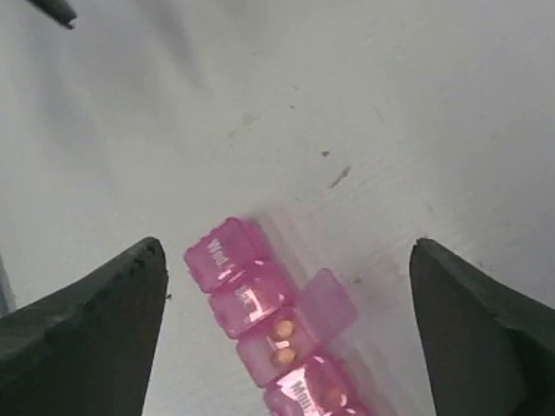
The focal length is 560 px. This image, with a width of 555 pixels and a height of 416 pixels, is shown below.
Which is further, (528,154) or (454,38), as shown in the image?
(454,38)

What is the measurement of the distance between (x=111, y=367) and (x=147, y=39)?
30.2 centimetres

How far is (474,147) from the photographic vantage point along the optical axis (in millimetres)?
283

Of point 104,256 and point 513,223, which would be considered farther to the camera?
point 104,256

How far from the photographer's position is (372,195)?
0.984 ft

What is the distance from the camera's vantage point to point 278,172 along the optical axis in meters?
0.322

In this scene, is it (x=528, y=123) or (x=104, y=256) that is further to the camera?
(x=104, y=256)

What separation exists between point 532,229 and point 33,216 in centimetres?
31.2

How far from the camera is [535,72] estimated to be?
0.906 feet

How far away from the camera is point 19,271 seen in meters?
0.384

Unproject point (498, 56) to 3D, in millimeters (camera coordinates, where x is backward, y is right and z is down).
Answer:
(-284, 115, -79)

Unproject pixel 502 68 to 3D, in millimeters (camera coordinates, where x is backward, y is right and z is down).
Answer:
(-282, 116, -72)

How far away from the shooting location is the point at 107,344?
0.106 m

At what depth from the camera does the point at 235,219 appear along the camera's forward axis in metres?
0.305

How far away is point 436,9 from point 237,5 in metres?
0.123

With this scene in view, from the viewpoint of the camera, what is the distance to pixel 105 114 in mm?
374

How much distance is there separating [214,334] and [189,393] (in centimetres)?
3.6

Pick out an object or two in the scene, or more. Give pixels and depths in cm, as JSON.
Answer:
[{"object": "strip", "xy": [286, 353], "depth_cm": 28.4}]
